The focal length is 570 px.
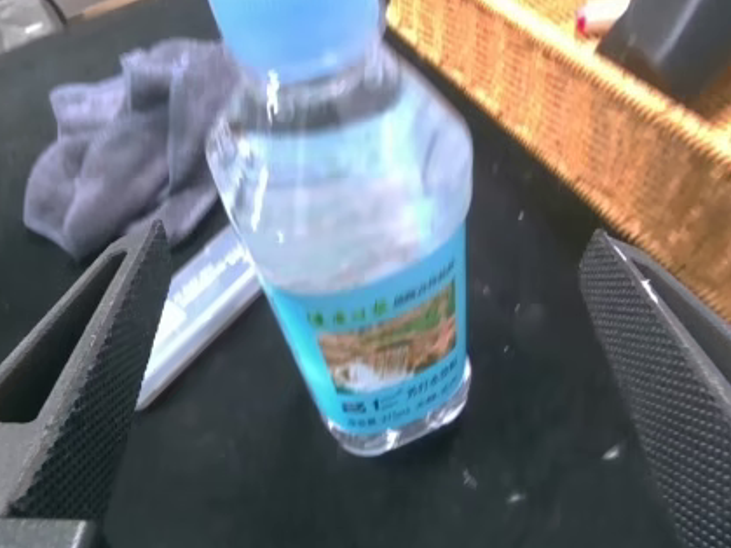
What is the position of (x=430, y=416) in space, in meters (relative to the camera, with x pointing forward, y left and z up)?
(0.198, -0.022, -0.049)

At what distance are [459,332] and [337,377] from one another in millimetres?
41

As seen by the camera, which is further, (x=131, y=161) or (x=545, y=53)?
(x=131, y=161)

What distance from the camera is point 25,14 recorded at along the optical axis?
1458mm

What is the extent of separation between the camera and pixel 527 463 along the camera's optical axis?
203 millimetres

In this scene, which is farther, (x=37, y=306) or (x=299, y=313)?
(x=37, y=306)

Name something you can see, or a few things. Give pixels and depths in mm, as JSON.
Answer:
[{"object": "bottle", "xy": [346, 217], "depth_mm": 120}]

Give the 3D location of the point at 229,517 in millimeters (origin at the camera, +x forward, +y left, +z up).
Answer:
(204, 50, -89)

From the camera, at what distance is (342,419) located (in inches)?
7.30

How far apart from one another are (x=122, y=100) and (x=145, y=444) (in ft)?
0.60

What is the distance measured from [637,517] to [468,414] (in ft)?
0.21

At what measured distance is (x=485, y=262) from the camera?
26.2cm

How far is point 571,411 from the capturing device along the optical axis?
0.21m

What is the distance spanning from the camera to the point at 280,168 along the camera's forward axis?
4.62 inches

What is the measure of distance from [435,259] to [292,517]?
12.0cm

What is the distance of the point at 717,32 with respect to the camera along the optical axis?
0.24m

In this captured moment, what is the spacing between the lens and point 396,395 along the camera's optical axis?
17.6cm

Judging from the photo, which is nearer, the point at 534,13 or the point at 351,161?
the point at 351,161
